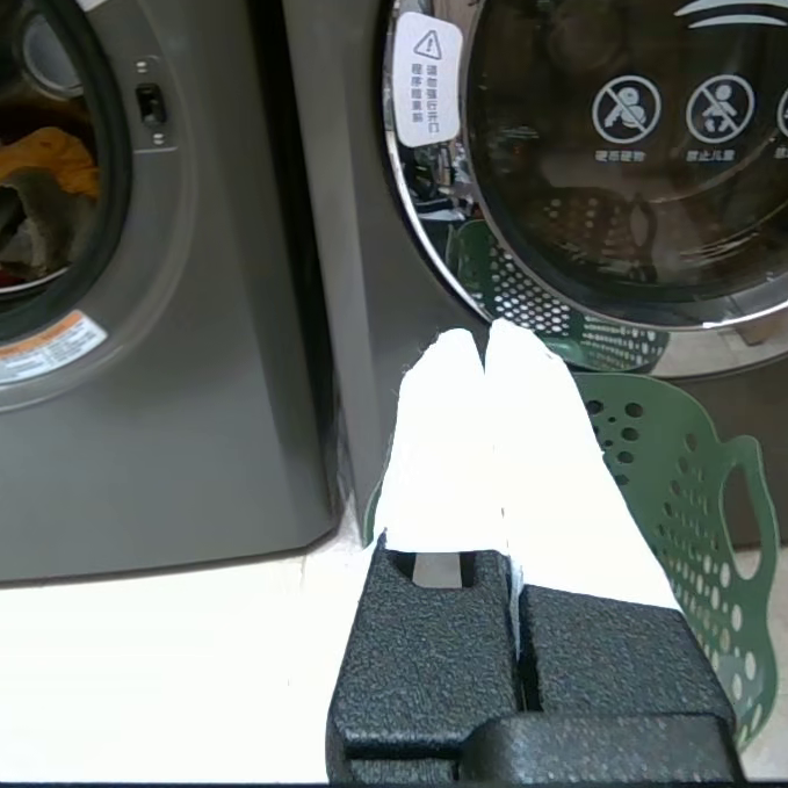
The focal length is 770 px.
Hey, how wide's the white label near (431,38) (meters)? 0.050
length the white label near (431,38) please
Report lengths in meters. 0.093
In terms of depth, which comes first from the camera: the white label near (431,38) or the laundry basket near (600,346)? white label
